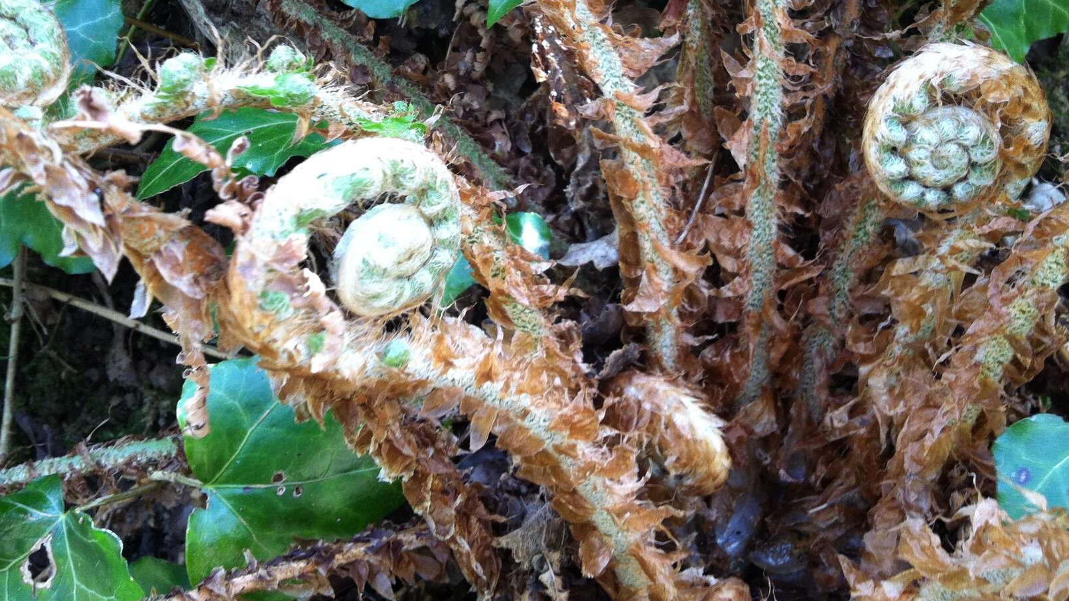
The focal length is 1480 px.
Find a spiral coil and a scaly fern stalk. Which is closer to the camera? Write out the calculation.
Spiral coil: pixel (380, 235), depth ≈ 24.4 cm
Scaly fern stalk: pixel (612, 66), depth ≈ 31.4 cm
Depths: 24.4 < 31.4
Closer to the camera: spiral coil
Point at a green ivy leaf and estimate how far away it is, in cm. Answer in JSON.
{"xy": [271, 475], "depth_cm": 35.3}
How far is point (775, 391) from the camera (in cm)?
38.1
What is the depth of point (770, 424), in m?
0.370
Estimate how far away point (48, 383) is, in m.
0.455
